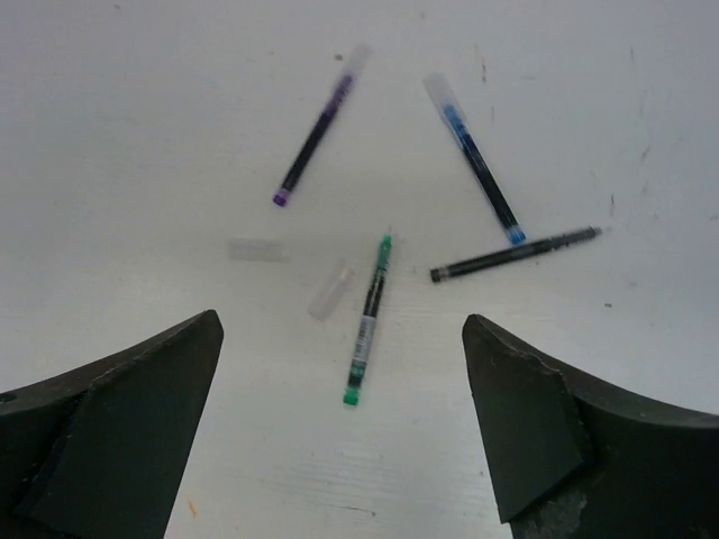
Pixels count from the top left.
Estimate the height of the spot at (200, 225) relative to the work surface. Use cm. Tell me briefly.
It's 0.0 centimeters up.

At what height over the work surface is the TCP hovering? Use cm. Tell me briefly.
I'd estimate 15.2 centimeters.

